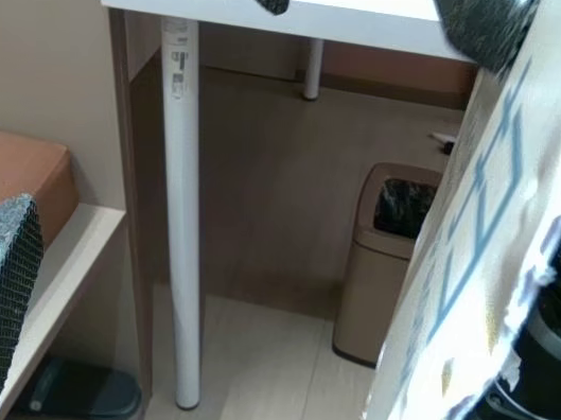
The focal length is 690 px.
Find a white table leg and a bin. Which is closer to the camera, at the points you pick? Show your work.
White table leg: at (180, 30), depth ≈ 69.7 cm
Bin: at (397, 189), depth ≈ 112.7 cm
Depths: 69.7 < 112.7
Answer: white table leg
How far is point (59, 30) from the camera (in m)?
0.70
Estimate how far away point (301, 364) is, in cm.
117.5
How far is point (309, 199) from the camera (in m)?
1.51
